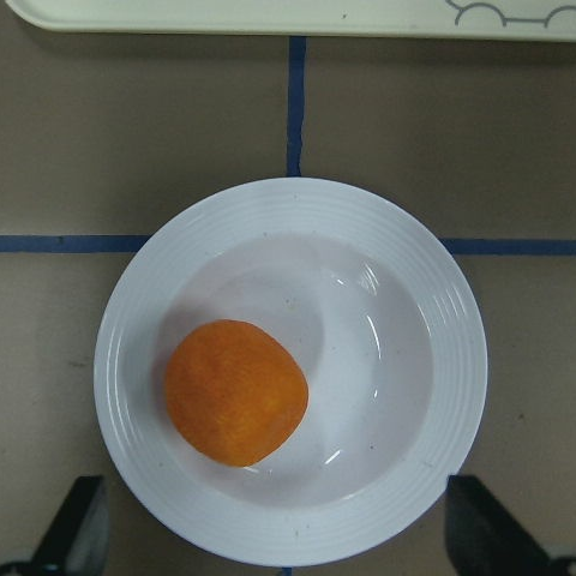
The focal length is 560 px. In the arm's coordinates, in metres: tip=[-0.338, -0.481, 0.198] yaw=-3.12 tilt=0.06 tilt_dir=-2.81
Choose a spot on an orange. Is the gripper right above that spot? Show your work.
Orange: pixel (237, 387)
Going straight down, the gripper lands at: (235, 372)
Error right in the picture ≈ 0.001 m
Error up in the picture ≈ -0.007 m
Picture right, in the arm's axes = (cos(yaw), sin(yaw)) = (cos(-3.12), sin(-3.12)) = (-1.000, -0.022)
Picture up, in the arm's axes = (-sin(yaw), cos(yaw)) = (0.022, -1.000)
Move = error right × picture right + error up × picture up = 0.001 × (-1.000, -0.022) + (-0.007) × (0.022, -1.000) = (-0.001, 0.007) m
New position = tip + move = (-0.338, -0.481) + (-0.001, 0.007) = (-0.339, -0.474) m
Length of the move = √((-0.001)² + 0.007²) = 0.007 m
Lined up (within 0.02 m)? 0.007 < 0.02, so yes
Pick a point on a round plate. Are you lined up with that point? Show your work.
Round plate: pixel (322, 263)
Going straight down, the gripper lands at: (235, 372)
Error right in the picture ≈ 0.057 m
Error up in the picture ≈ 0.058 m
Picture right, in the arm's axes = (cos(yaw), sin(yaw)) = (cos(-3.12), sin(-3.12)) = (-1.000, -0.022)
Picture up, in the arm's axes = (-sin(yaw), cos(yaw)) = (0.022, -1.000)
Move = error right × picture right + error up × picture up = 0.057 × (-1.000, -0.022) + 0.058 × (0.022, -1.000) = (-0.056, -0.059) m
New position = tip + move = (-0.338, -0.481) + (-0.056, -0.059) = (-0.394, -0.540) m
Length of the move = √((-0.056)² + (-0.059)²) = 0.081 m
Lined up (within 0.02 m)? 0.081 ≥ 0.02, so no
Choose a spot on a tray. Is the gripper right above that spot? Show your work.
Tray: pixel (556, 21)
Going straight down, the gripper lands at: (235, 372)
Error right in the picture ≈ 0.209 m
Error up in the picture ≈ 0.208 m
Picture right, in the arm's axes = (cos(yaw), sin(yaw)) = (cos(-3.12), sin(-3.12)) = (-1.000, -0.022)
Picture up, in the arm's axes = (-sin(yaw), cos(yaw)) = (0.022, -1.000)
Move = error right × picture right + error up × picture up = 0.209 × (-1.000, -0.022) + 0.208 × (0.022, -1.000) = (-0.204, -0.213) m
New position = tip + move = (-0.338, -0.481) + (-0.204, -0.213) = (-0.542, -0.694) m
Length of the move = √((-0.204)² + (-0.213)²) = 0.295 m
Lined up (within 0.02 m)? 0.295 ≥ 0.02, so no
